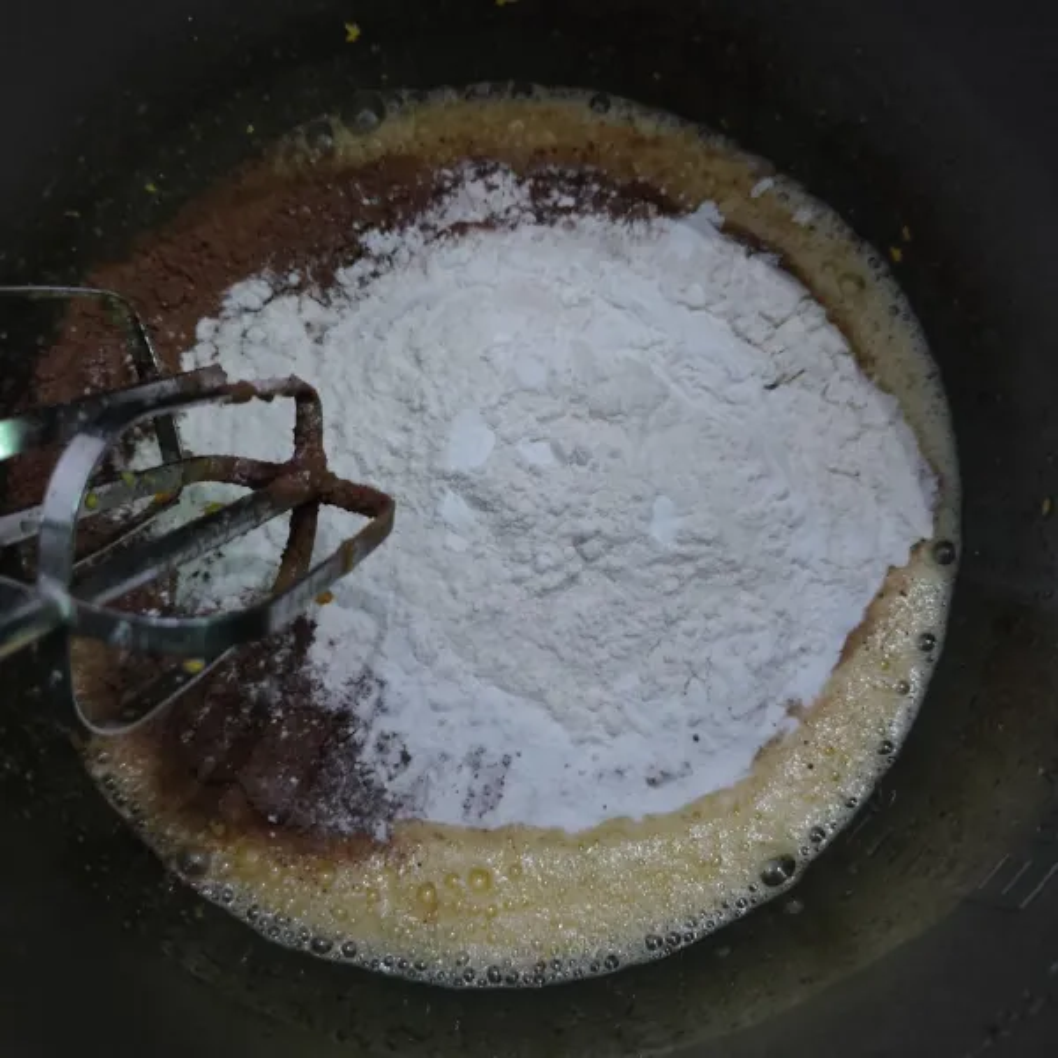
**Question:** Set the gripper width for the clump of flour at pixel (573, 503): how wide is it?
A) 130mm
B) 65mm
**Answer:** A)

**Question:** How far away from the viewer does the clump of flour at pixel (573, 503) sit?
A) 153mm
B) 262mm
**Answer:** B)

